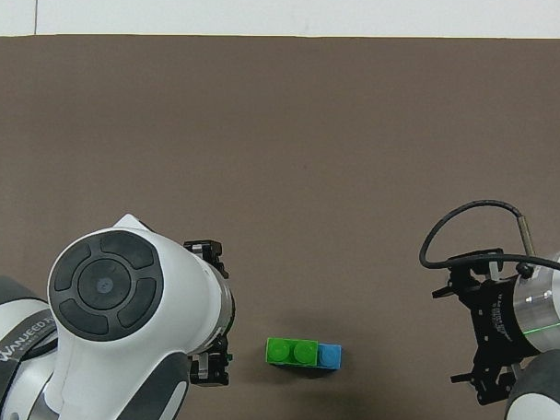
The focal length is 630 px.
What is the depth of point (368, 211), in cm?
87.6
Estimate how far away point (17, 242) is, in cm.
86.2
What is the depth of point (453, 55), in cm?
89.1
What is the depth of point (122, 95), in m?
0.889
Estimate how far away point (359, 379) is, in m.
0.848
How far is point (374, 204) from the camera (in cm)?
87.8
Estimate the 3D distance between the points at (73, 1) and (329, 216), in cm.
48.4
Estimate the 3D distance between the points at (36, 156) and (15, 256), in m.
0.145
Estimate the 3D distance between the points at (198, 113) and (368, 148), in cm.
24.5
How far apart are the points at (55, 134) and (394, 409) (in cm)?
60.4
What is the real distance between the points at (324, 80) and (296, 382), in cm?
42.6
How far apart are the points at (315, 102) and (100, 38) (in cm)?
31.9
